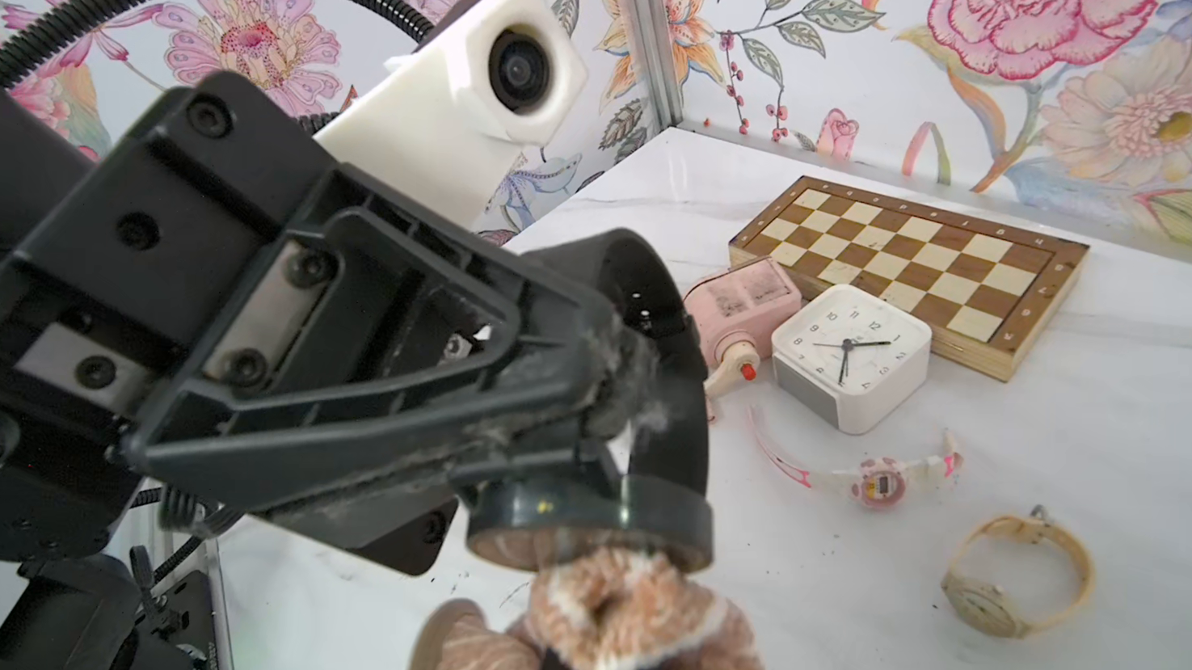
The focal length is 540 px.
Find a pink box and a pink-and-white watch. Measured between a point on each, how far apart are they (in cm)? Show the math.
Pink box: at (741, 301), depth: about 43.3 cm
Pink-and-white watch: at (874, 479), depth: about 33.8 cm
Offset across the image: about 12.2 cm
Depth offset = 43.3 - 33.8 = 9.5 cm
Straight-line distance = sqrt(offset across the image^2 + depth offset^2) = sqrt(12.2^2 + 9.5^2) = 15.5 cm
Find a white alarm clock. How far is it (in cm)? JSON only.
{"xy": [850, 354], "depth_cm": 39.2}
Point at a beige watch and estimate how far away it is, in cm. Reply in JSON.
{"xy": [1012, 580], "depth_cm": 29.9}
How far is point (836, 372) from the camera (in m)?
0.386
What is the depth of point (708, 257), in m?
0.568
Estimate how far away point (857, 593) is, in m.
0.317
